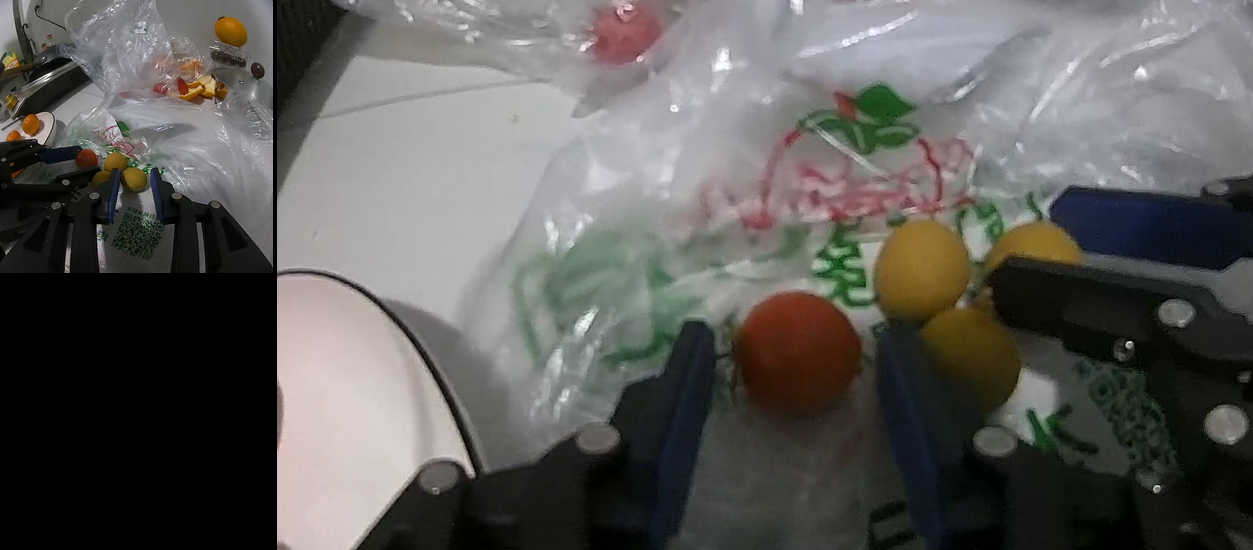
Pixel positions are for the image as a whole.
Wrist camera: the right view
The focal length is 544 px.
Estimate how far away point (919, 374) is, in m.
0.10
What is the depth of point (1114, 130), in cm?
15.6
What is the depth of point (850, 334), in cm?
11.7
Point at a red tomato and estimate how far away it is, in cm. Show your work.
Position in the image: (801, 350)
Edge pixels: (759, 408), (831, 303)
Size in pixels = √((831 - 759)² + (408 - 303)²) = 127 px
Physical size ≈ 2.8 cm
Depth = focal length × physical size / size in pixels = 544 × 2.8 / 127 = 12.0 cm
